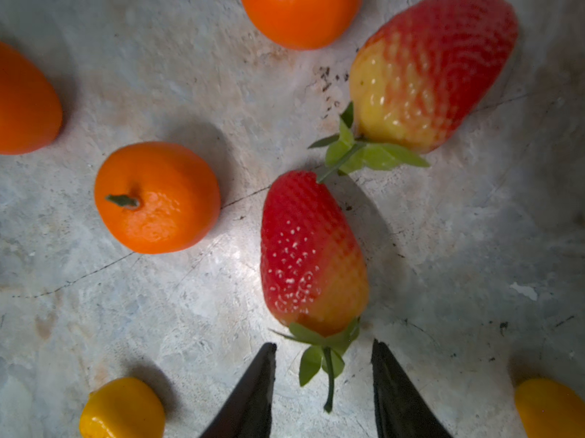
[INFO] more distant of the spot at column 476, row 119 / the spot at column 164, row 39: the spot at column 164, row 39
[INFO] greater camera distance (the spot at column 190, row 187, the spot at column 169, row 264): the spot at column 169, row 264
[INFO] farther from lens, the spot at column 60, row 16 or the spot at column 560, row 316: the spot at column 60, row 16
[INFO] viewer distance to the spot at column 60, row 280: 14.4 centimetres
[INFO] true distance the spot at column 60, row 280 to the spot at column 476, row 119: 21.1 centimetres
